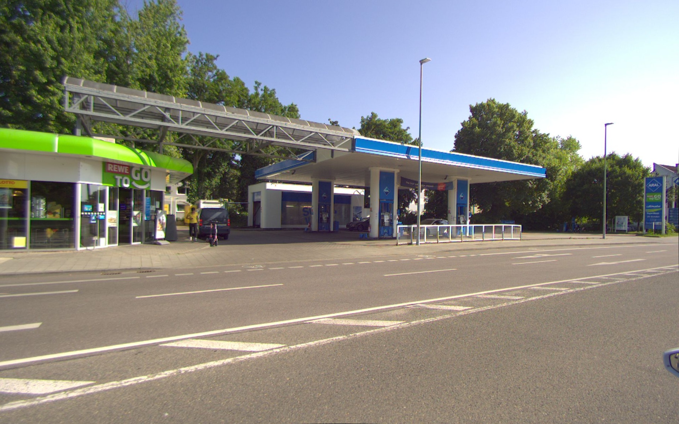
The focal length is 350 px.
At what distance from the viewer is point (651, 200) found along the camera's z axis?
4246cm

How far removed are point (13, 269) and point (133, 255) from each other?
124 inches

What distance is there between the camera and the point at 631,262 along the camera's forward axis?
12225 mm

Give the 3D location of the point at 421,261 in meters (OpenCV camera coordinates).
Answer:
(2.76, 1.59, 12.18)

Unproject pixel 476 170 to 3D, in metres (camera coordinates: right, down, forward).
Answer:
(9.98, -3.15, 25.95)

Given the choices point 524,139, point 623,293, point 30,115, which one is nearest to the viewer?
point 623,293

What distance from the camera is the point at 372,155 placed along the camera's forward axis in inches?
799

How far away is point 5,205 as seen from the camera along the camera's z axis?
522 inches

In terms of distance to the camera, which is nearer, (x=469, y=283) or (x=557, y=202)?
(x=469, y=283)

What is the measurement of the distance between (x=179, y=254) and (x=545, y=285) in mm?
11695

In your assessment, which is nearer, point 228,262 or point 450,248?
point 228,262

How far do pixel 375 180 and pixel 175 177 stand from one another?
12.6 metres

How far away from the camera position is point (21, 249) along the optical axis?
11.8m

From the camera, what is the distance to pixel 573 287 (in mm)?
7344

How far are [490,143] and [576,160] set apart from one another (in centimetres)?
3126

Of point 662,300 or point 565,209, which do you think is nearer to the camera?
point 662,300

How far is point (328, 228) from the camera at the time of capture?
31620 millimetres

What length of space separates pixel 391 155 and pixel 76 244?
18146mm

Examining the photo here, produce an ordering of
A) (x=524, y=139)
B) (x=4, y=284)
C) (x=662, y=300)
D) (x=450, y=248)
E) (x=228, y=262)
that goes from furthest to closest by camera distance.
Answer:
(x=524, y=139), (x=450, y=248), (x=228, y=262), (x=4, y=284), (x=662, y=300)

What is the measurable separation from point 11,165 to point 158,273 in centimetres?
752

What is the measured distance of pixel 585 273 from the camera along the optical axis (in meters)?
9.53

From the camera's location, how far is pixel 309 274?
919 cm

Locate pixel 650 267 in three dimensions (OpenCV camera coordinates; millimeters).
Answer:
(9703, 1603, 10939)
